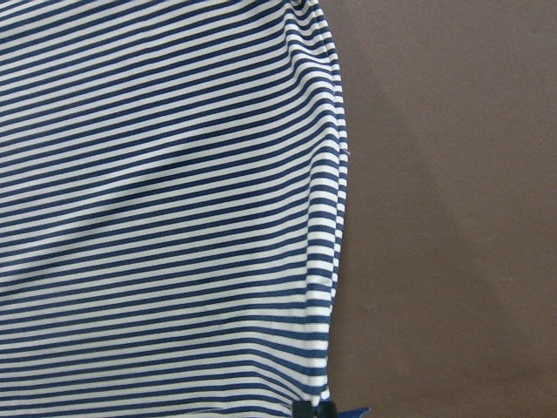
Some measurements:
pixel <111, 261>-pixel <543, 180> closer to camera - pixel <543, 180>
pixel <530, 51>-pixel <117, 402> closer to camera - pixel <530, 51>
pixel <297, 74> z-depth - 22.2 cm
